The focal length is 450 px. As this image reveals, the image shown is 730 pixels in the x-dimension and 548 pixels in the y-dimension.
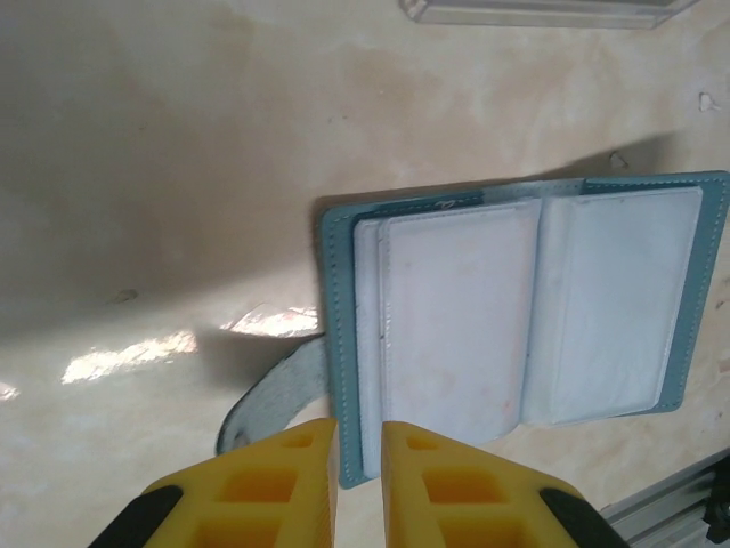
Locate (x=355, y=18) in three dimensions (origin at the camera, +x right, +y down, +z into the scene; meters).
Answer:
(-0.001, -0.070, 0.120)

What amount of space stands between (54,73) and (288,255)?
69 mm

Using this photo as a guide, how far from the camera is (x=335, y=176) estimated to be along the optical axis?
0.131 meters

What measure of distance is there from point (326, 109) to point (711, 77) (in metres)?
0.166

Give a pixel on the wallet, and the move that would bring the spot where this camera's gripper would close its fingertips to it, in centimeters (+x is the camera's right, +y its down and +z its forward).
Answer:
[525,325], offset (6.2, -1.6, 7.5)

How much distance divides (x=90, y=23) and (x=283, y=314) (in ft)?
0.283

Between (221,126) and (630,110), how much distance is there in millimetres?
151

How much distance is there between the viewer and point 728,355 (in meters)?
0.256

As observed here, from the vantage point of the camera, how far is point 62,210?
0.106 m

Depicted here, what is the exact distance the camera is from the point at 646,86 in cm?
16.8

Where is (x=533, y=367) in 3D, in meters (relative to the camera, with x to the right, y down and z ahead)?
(0.070, 0.035, 0.177)

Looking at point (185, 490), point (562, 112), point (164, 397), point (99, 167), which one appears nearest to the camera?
point (185, 490)

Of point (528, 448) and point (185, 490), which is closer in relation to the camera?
point (185, 490)

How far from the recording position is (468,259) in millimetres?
148

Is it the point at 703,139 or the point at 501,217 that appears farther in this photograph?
the point at 703,139

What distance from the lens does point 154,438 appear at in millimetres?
133

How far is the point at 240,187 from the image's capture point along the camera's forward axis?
4.77 inches

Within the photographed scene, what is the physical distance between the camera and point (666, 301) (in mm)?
178
